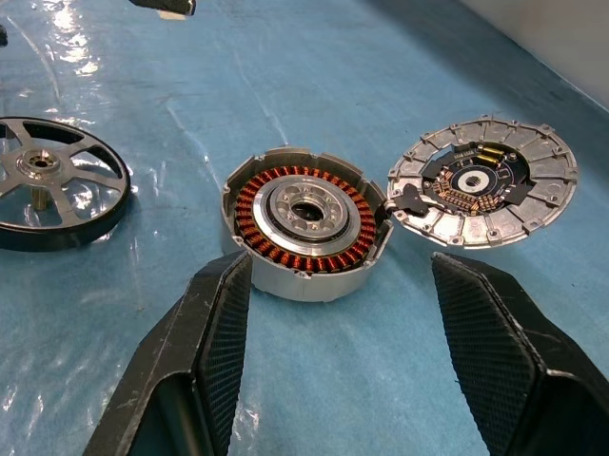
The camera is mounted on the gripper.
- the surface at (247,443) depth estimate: 5.9 in
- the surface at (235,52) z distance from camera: 13.8 in
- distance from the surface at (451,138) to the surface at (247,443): 7.7 in
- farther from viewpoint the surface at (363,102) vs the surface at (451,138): The surface at (363,102)
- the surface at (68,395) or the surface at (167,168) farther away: The surface at (167,168)
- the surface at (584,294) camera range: 9.4 in
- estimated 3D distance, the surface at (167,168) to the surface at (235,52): 6.8 in
